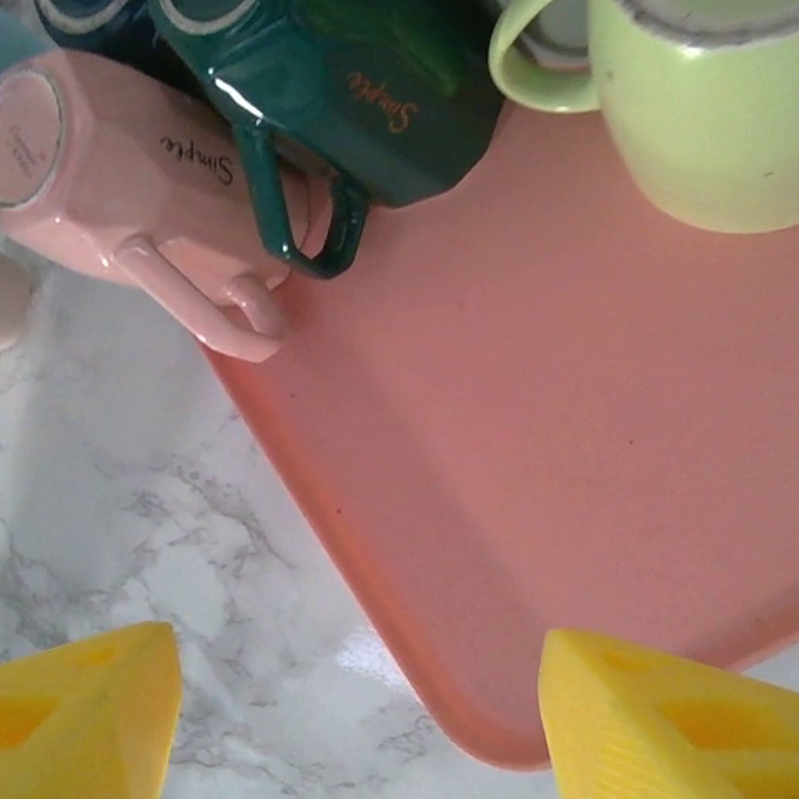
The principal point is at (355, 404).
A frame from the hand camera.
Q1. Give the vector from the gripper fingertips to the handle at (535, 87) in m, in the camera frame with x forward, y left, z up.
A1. (0.125, -0.059, 0.142)

